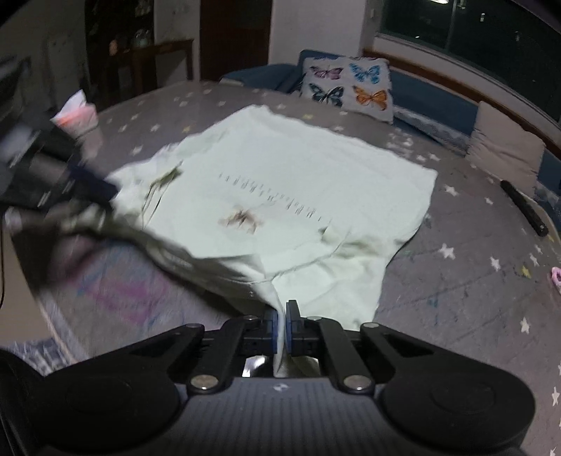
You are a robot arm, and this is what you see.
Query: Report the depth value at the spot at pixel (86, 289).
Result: 19.5 centimetres.
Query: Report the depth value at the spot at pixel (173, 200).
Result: 28.6 centimetres.
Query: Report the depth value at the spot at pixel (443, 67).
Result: 158.9 centimetres.
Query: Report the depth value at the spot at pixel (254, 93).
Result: 62.3 centimetres.
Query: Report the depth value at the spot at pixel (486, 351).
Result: 17.7 centimetres.
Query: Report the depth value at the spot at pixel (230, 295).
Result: 17.1 centimetres.
